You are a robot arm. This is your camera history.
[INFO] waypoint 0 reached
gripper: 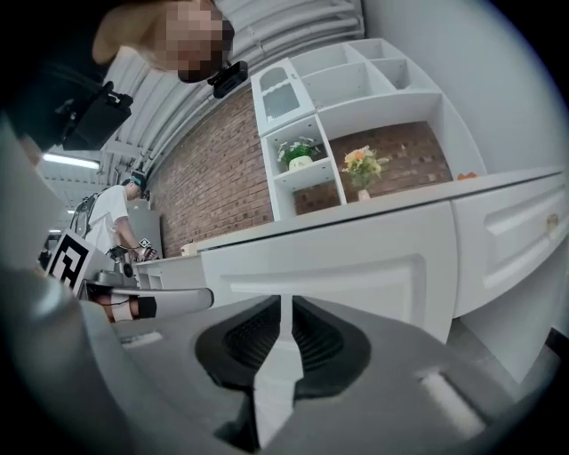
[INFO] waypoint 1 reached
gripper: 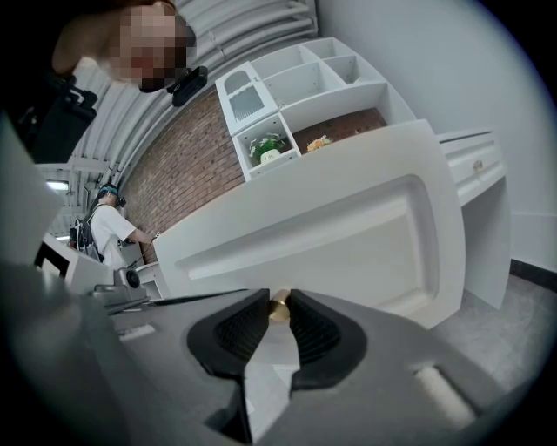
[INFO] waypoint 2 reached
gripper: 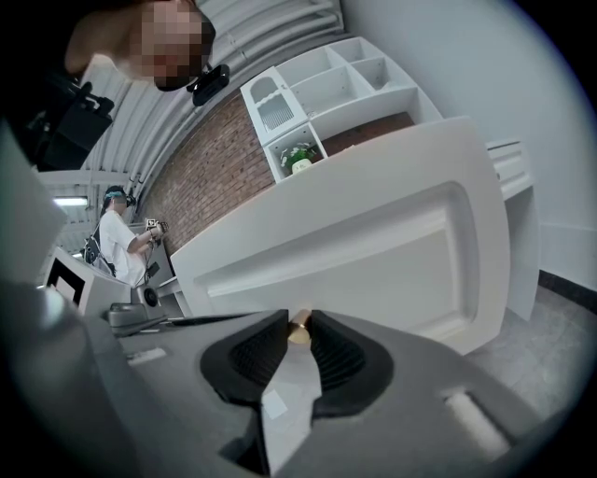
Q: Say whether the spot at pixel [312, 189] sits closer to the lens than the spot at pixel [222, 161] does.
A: yes
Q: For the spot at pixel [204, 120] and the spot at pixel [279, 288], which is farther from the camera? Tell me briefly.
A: That's the spot at pixel [204, 120].
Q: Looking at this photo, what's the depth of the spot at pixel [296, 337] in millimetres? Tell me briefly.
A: Looks like 93 millimeters.
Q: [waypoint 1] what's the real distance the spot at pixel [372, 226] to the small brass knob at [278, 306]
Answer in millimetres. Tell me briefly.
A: Around 99 millimeters, point to point.
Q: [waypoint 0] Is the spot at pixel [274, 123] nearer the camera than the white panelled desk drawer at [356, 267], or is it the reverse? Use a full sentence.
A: The white panelled desk drawer at [356, 267] is nearer the lens.
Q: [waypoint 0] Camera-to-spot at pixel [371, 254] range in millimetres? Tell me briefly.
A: The depth is 124 millimeters.
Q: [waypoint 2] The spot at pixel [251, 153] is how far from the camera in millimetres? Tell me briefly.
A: Maybe 1099 millimeters.
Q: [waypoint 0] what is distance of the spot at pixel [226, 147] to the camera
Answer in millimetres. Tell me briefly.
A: The depth is 1141 millimeters.
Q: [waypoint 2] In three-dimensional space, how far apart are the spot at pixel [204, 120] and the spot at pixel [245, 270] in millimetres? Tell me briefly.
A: My estimate is 2185 millimeters.
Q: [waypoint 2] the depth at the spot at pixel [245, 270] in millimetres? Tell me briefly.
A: About 127 millimeters from the camera.
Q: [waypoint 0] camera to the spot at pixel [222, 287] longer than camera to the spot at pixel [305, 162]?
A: no
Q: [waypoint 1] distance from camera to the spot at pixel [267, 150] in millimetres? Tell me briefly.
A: I'd estimate 651 millimeters.
